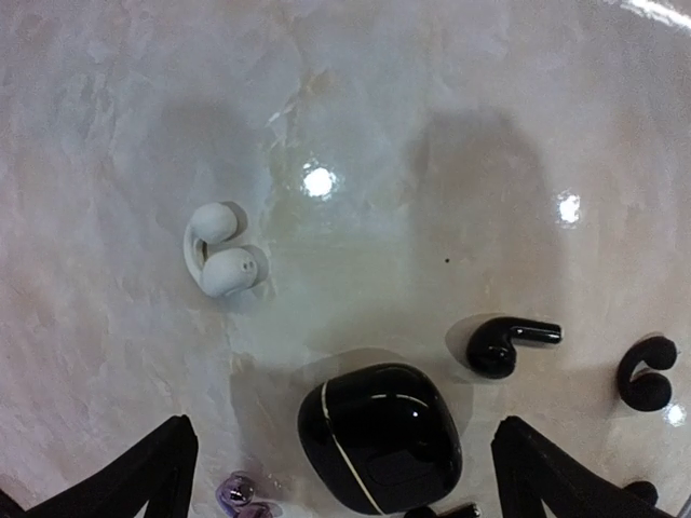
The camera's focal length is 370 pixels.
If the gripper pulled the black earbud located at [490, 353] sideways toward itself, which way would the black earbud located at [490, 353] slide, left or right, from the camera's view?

left

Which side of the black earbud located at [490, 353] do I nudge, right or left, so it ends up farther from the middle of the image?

left

